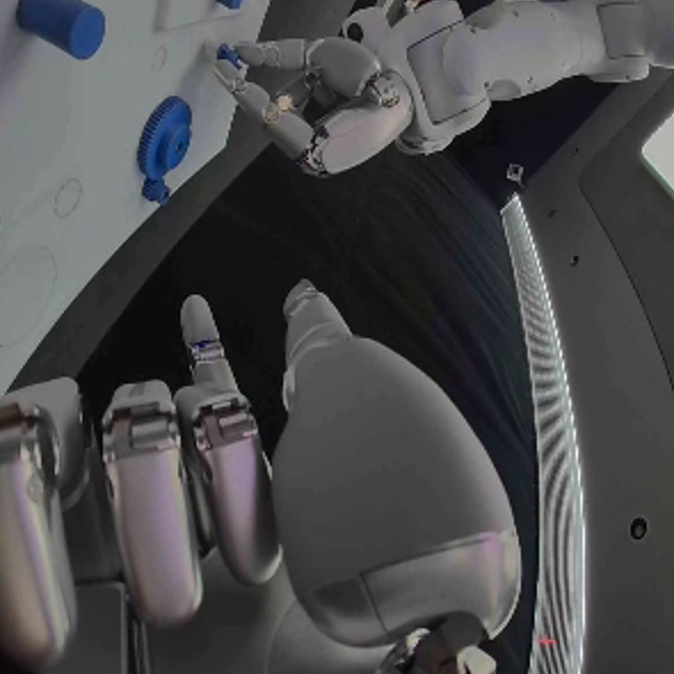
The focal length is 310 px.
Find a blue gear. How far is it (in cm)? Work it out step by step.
Position in the image: (165, 140)
Opposite edges: (146, 196), (179, 99)
Span in pixels = sqrt((179 - 146)^2 + (196 - 99)^2) = 102 px
Actual span ≈ 7.7 cm
Distance from the camera = focal length * actual span / span in pixels = 310 * 7.7 / 102 = 23.4 cm
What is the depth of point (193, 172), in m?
0.34
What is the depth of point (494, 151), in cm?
217.1
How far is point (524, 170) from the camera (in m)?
2.16
